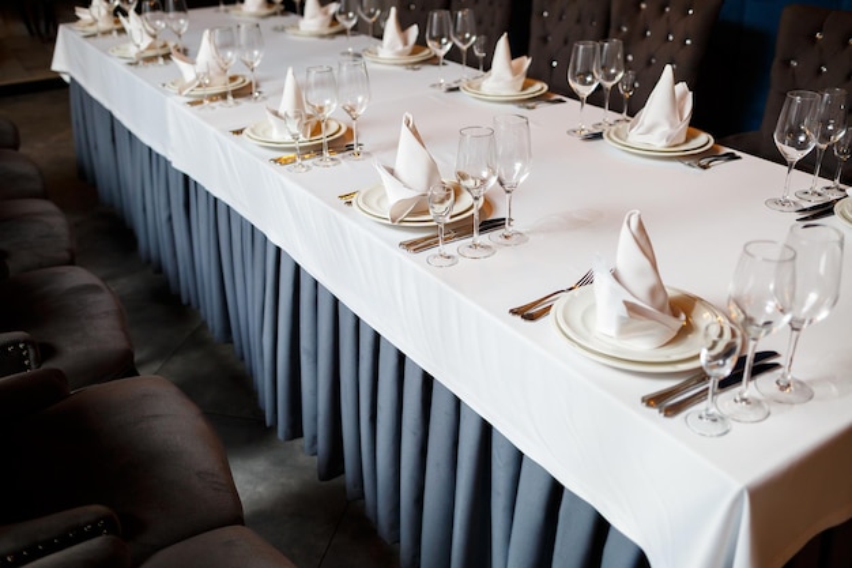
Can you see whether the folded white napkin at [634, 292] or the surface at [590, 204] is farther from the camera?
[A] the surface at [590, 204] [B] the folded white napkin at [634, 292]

[A] the surface at [590, 204]

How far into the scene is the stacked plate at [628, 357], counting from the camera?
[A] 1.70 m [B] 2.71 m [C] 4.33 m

[A] 1.70 m

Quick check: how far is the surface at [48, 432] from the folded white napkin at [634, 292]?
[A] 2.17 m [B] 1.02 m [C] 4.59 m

[B] 1.02 m

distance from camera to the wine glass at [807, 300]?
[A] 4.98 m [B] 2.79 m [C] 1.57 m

[C] 1.57 m

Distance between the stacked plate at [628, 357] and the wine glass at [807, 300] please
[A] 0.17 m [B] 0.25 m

[B] 0.25 m

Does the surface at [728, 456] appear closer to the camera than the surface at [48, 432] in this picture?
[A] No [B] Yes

[B] Yes

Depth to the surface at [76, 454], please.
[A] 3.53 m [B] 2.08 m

[B] 2.08 m

